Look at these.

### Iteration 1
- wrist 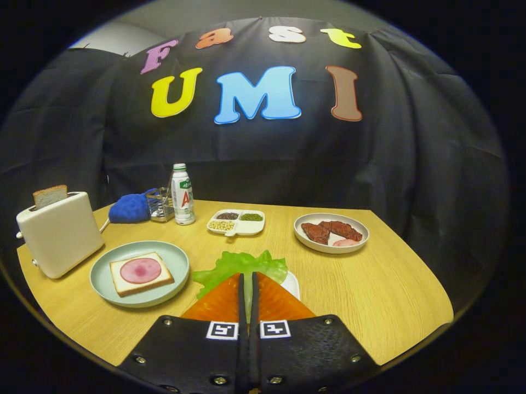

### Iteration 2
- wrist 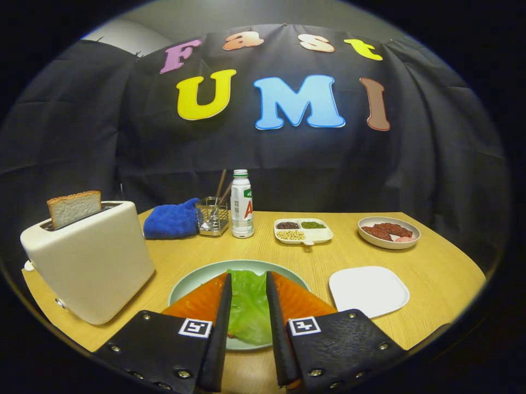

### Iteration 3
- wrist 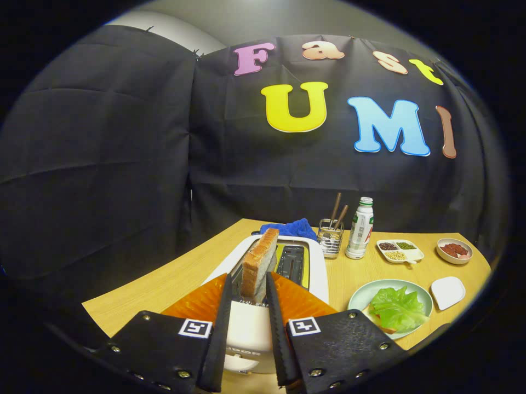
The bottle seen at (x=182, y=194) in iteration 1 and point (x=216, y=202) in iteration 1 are 290 mm apart.
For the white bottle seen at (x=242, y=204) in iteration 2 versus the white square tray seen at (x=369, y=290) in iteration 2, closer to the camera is the white square tray.
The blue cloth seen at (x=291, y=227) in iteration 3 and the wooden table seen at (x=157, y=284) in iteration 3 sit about 448 mm from each other.
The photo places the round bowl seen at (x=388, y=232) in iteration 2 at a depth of 445 mm.
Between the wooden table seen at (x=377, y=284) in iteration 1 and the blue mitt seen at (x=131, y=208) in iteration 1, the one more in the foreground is the wooden table.
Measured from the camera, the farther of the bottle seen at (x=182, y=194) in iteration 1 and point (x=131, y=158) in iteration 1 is point (x=131, y=158) in iteration 1.
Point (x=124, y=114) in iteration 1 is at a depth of 747 mm.
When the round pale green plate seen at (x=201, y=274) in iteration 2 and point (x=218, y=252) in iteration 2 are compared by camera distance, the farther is point (x=218, y=252) in iteration 2.
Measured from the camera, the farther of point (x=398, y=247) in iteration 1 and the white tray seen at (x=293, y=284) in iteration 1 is point (x=398, y=247) in iteration 1.
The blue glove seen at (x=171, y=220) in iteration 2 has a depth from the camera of 476 mm.
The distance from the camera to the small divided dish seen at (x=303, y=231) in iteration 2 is 499 mm.
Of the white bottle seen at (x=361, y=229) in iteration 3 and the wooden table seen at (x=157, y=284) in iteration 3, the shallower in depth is the wooden table.
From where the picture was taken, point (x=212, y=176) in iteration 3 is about 960 mm away.
